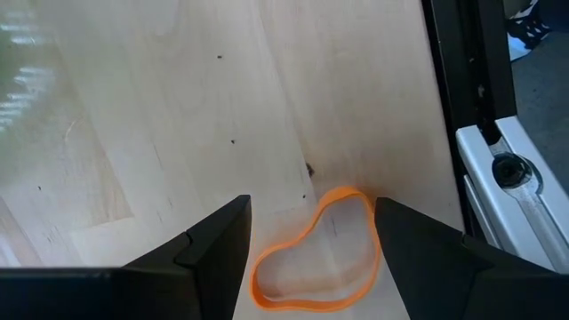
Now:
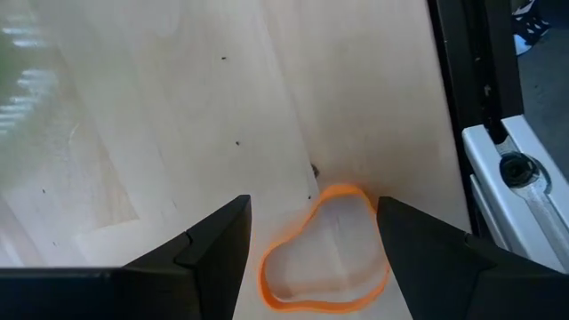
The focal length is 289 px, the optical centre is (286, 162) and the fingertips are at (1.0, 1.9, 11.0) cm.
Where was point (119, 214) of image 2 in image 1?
[115, 212]
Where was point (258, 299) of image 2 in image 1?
[249, 299]
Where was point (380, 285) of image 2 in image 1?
[367, 284]
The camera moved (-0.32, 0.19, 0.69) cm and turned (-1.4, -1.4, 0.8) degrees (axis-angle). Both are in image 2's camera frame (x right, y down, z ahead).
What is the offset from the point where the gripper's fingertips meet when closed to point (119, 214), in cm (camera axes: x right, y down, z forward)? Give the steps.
In image 1: (115, 212)
Lens distortion: small
With the camera's turn undone = (115, 212) rotated by (1.4, 1.4, -0.8) degrees = (126, 206)
Disparity in y = 206 − 214 = -8 px, too small to triangulate
Depth by eye ≈ 13.3 cm
Right of the camera = (x − centre x) × depth / focal length = (119 − 286) × 13.3 / 289 = -7.7 cm
Down from the camera = (y − centre y) × depth / focal length = (214 − 162) × 13.3 / 289 = 2.4 cm
Offset = (right, down, depth) − fingertips = (-7.7, 2.4, 13.3) − (1.0, 1.9, 11.0) = (-8.7, 0.5, 2.3) cm
Is that point where the fingertips would close? no
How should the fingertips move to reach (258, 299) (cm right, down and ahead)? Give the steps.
In image 1: (249, 299)
Lens distortion: small
With the camera's turn undone = (249, 299) rotated by (1.4, 1.4, -0.8) degrees = (258, 291)
Disparity in y = 291 − 299 = -8 px, too small to triangulate
Depth by eye ≈ 13.0 cm
Right of the camera = (x − centre x) × depth / focal length = (258 − 286) × 13.0 / 289 = -1.3 cm
Down from the camera = (y − centre y) × depth / focal length = (299 − 162) × 13.0 / 289 = 6.2 cm
Offset = (right, down, depth) − fingertips = (-1.3, 6.2, 13.0) − (1.0, 1.9, 11.0) = (-2.3, 4.3, 2.0) cm
Is that point where the fingertips would close? no
